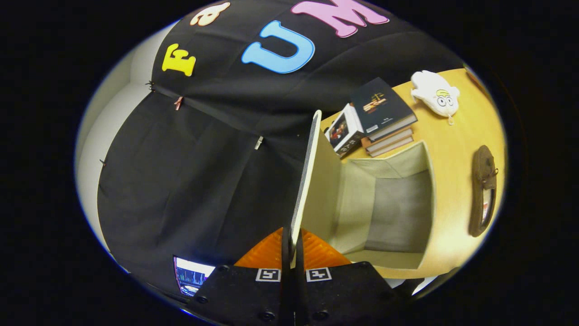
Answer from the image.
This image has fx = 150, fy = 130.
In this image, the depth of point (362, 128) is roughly 17in.
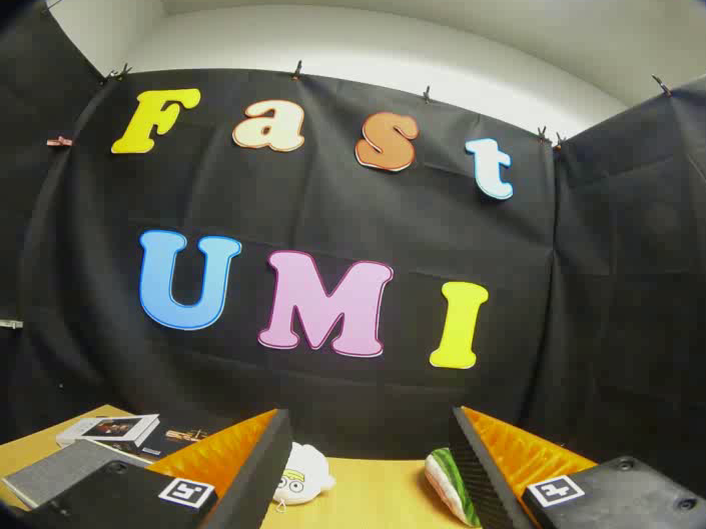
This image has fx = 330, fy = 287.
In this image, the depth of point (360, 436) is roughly 35in.
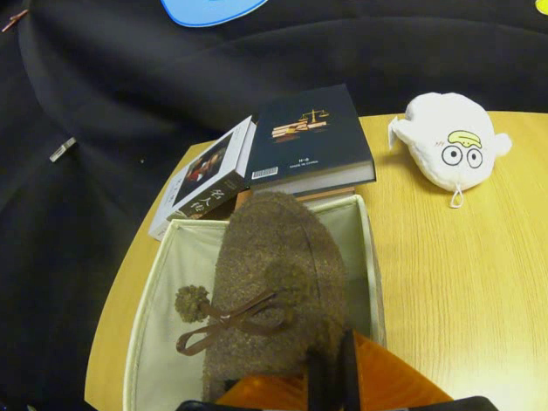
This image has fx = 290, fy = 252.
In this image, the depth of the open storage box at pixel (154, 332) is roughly 9in.
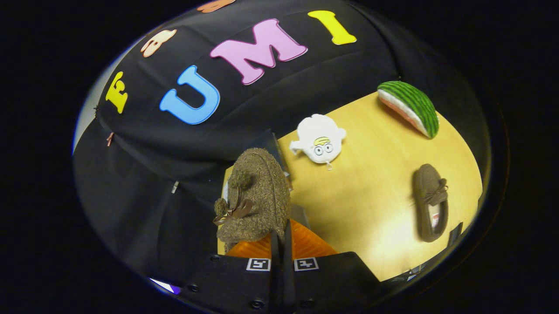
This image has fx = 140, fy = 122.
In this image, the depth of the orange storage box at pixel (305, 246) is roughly 3in.
